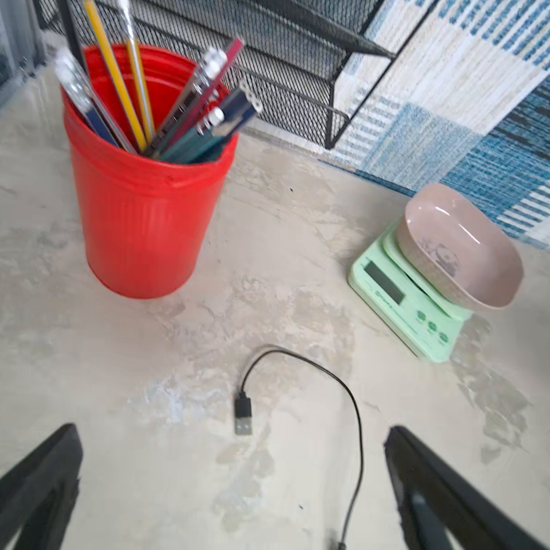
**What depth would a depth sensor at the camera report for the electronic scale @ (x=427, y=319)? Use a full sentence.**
From the viewpoint of this photo, the electronic scale is 33.8 centimetres away.

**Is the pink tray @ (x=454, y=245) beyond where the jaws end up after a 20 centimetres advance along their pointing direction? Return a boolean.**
True

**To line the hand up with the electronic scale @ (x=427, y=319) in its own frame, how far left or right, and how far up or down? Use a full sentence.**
The alignment correction needed for the electronic scale @ (x=427, y=319) in the gripper's own frame is 20.8 centimetres to the right and 11.3 centimetres down.

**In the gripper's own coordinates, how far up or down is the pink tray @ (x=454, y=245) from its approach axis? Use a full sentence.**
The up/down offset of the pink tray @ (x=454, y=245) from the tool axis, in gripper coordinates, is 6.5 centimetres down.

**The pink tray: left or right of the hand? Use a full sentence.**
In the photo, the pink tray is found to the right of the gripper.

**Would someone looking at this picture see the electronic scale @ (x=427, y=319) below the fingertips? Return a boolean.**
False.

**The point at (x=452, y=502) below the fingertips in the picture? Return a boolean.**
True.

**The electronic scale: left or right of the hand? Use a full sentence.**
Measured against the claw, the electronic scale lies right.

